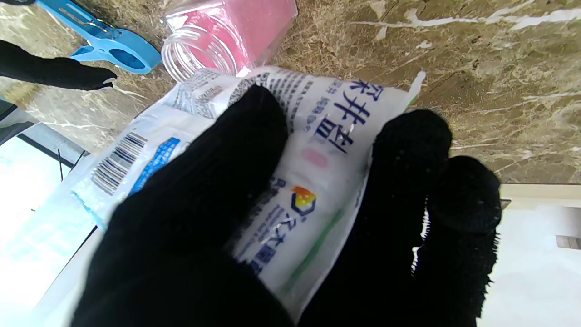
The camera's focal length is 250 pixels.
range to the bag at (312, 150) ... 0.080 metres
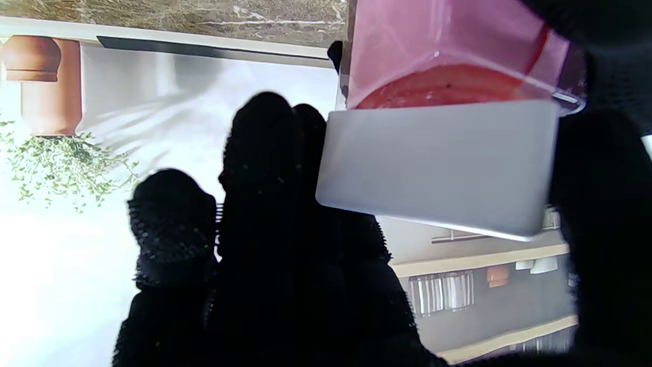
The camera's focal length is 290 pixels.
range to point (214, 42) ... 0.482 metres
